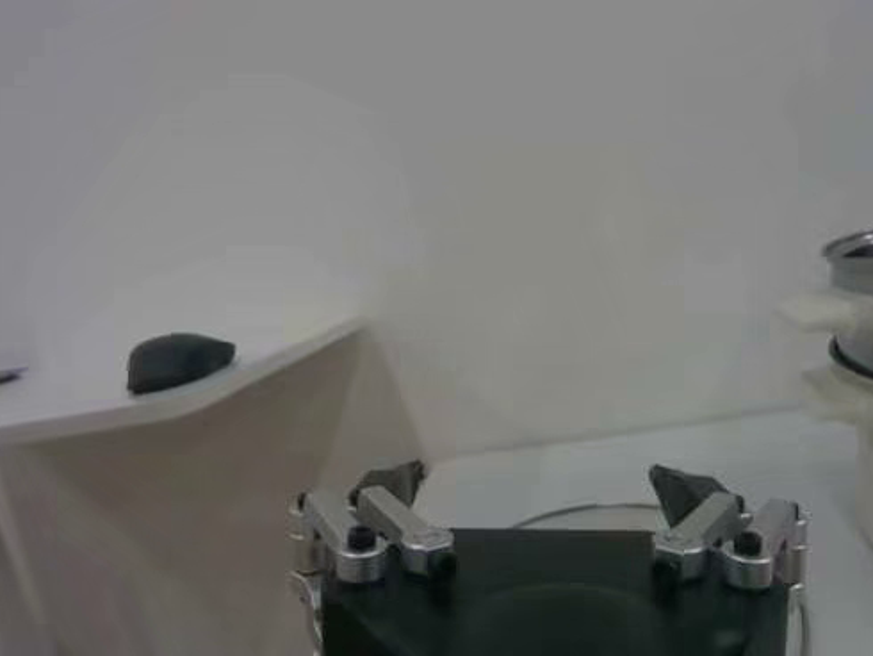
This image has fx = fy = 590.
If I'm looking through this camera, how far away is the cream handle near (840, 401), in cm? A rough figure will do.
38 centimeters
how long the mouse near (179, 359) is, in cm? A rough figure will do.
9 centimeters
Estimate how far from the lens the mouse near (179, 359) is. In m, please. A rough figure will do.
0.50 meters
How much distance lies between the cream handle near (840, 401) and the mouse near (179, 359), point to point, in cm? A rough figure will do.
52 centimeters
